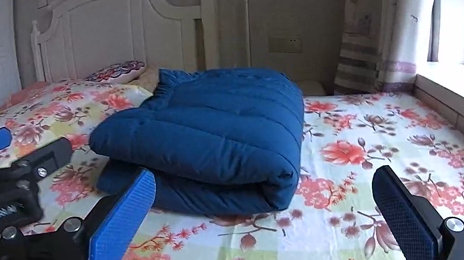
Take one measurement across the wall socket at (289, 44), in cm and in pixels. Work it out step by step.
Actual span ≈ 17.6 cm
Edges: (268, 44), (302, 44)
Span in pixels = 302 - 268 = 34 px
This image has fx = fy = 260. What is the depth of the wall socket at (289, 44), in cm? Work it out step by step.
Distance = focal length · actual span / span in pixels = 260 · 17.6 / 34 = 134.6 cm
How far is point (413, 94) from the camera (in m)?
0.64
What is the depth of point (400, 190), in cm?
8.6
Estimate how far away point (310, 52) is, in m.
1.34
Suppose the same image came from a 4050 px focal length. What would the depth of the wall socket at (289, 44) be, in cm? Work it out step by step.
Distance = focal length · actual span / span in pixels = 4050 · 17.6 / 34 = 2096.5 cm
